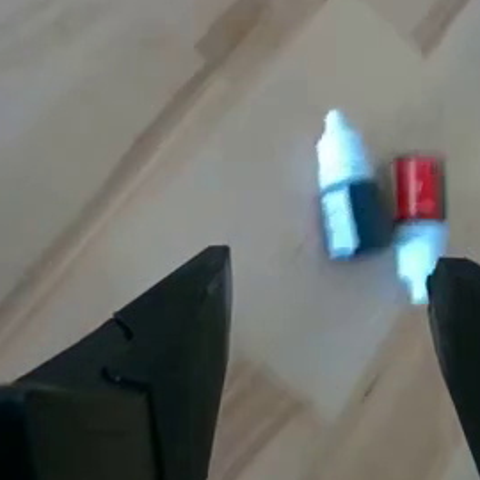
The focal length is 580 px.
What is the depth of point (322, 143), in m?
0.209
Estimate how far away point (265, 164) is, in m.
0.208
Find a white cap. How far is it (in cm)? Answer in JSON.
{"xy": [344, 162], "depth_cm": 20.0}
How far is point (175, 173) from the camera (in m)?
0.194
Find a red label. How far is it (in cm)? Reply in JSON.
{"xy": [418, 171], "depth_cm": 20.4}
